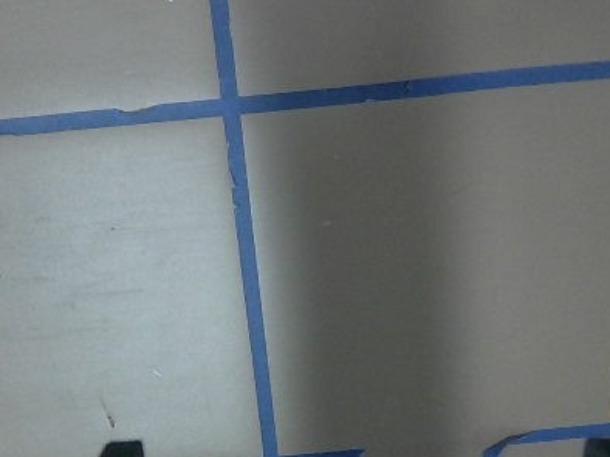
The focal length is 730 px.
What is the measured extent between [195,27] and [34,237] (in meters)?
0.15

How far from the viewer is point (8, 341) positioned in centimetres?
44.5

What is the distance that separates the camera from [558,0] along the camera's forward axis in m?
0.40

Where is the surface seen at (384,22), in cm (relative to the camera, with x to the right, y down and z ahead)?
(4.4, -11.2, 40.4)

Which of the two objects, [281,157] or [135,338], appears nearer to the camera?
[281,157]

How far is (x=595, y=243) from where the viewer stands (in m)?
0.44

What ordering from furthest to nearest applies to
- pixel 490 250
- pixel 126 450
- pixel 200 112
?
1. pixel 490 250
2. pixel 200 112
3. pixel 126 450

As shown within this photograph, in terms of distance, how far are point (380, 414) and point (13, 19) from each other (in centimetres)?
31.9

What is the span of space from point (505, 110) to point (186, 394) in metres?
0.26

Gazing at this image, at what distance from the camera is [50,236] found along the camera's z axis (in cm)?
42.8

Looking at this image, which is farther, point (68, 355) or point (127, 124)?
point (68, 355)

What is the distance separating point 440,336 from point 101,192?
0.23m

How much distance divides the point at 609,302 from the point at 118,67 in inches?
12.89

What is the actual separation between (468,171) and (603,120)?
0.269ft

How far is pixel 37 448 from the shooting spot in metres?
0.47

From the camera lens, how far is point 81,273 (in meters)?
0.43

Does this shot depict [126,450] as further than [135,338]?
No

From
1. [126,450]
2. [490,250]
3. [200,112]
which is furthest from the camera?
[490,250]

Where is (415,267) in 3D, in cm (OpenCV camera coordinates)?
(6.8, 2.4, 44.3)

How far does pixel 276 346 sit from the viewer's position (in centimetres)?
45.3

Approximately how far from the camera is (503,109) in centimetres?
41.9

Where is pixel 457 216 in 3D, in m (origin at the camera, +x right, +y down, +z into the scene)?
(0.091, -0.007, 0.435)

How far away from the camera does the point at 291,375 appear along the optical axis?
1.506 feet
